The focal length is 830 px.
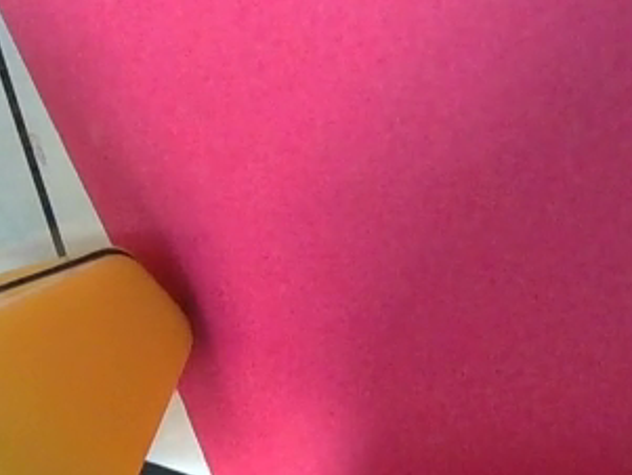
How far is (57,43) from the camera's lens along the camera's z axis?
4.57 inches

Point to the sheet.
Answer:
(509, 202)

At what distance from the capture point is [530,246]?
0.066 meters

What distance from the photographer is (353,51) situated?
7.4 cm

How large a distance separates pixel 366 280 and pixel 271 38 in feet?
0.081

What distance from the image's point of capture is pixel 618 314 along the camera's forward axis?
0.202 ft

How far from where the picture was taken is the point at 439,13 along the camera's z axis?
67mm

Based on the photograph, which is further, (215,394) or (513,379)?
(215,394)

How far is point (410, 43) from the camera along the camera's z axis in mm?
69

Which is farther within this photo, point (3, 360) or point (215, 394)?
point (215, 394)

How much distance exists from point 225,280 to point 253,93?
24 millimetres

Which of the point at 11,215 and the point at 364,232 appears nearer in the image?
the point at 364,232

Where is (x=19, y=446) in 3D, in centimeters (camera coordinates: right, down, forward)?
(-3.1, 2.2, 8.4)

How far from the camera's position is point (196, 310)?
108 mm

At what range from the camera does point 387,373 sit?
81 millimetres

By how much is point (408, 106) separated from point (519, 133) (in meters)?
0.011

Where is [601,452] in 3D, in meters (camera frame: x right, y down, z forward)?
(0.023, 0.017, 0.065)

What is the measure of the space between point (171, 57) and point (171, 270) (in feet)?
0.094
